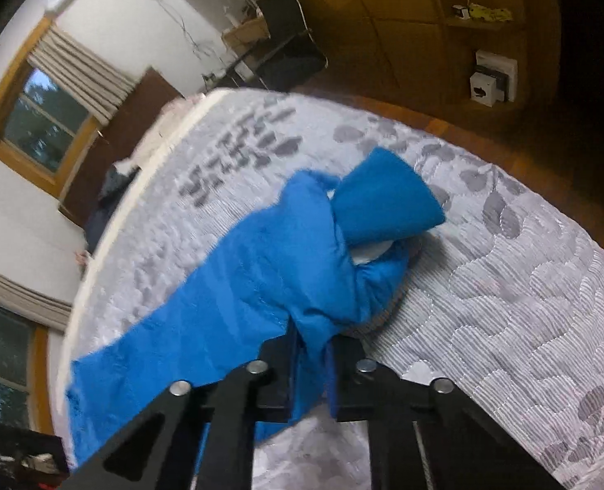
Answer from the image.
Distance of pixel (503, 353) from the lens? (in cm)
7.2 centimeters.

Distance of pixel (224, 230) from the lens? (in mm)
182 millimeters.

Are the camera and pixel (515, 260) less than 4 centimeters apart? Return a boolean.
False

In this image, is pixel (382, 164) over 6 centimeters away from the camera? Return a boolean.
True

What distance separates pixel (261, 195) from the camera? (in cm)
17.5 centimeters.

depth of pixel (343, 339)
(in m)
0.090 meters.

